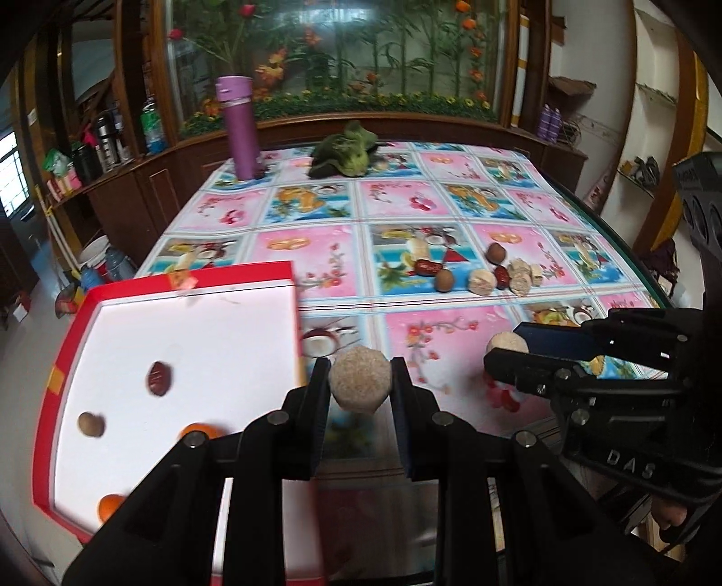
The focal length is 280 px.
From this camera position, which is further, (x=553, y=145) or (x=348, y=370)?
(x=553, y=145)

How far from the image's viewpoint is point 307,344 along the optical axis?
218mm

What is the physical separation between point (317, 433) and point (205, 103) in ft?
4.91

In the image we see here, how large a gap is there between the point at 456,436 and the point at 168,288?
0.28 metres

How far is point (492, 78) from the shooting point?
99.1cm

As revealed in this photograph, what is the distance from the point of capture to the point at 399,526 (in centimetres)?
11.9

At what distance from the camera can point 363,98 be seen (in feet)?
3.51

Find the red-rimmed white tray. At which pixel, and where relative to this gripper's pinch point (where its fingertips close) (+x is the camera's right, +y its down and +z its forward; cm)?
[190,288], offset (-16.3, -4.4, 10.6)

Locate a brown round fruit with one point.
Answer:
(92, 423)

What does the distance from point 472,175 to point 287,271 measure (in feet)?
1.44

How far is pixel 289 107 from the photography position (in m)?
1.05

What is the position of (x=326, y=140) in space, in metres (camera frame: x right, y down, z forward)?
(-0.049, -0.246, 0.385)

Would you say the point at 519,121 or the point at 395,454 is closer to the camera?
the point at 395,454

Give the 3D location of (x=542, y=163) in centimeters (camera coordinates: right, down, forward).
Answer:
(99.2, -72.1, 112.0)

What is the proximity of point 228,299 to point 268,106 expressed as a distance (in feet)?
4.01

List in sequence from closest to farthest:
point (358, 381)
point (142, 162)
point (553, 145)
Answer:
point (358, 381)
point (142, 162)
point (553, 145)

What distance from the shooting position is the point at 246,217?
365mm

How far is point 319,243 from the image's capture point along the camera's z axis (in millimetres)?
315

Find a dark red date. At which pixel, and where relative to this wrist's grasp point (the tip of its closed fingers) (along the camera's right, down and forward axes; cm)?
(159, 379), offset (-14.6, 2.6, 2.9)

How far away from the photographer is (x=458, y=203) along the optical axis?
0.39 meters
